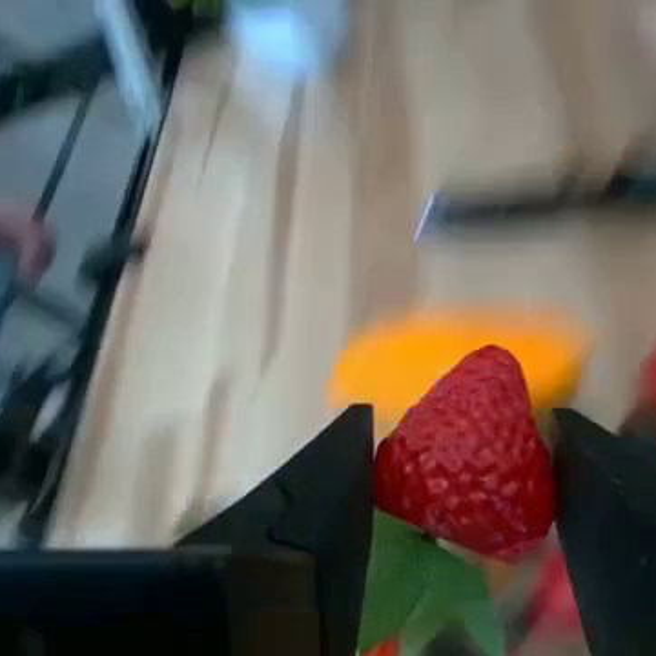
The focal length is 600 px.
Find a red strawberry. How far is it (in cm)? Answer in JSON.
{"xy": [465, 483], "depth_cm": 8.9}
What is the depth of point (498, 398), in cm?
10.0
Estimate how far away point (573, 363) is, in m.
0.228
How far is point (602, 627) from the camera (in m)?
0.080
